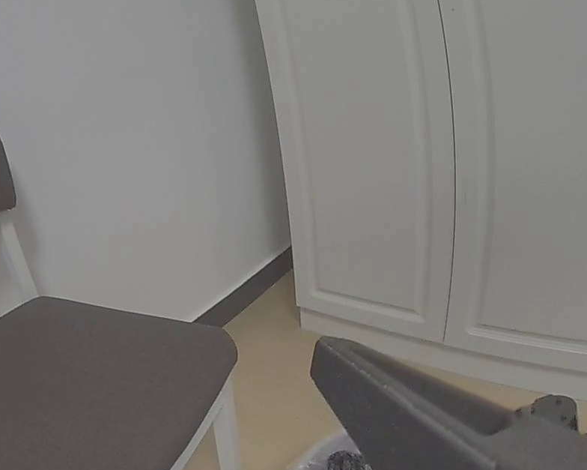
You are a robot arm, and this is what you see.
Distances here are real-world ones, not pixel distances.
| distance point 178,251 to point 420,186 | 60 centimeters |
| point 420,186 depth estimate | 83 centimeters |
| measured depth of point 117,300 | 85 centimeters |
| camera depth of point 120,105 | 76 centimeters |
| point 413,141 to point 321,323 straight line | 58 centimeters |
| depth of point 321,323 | 115 centimeters |
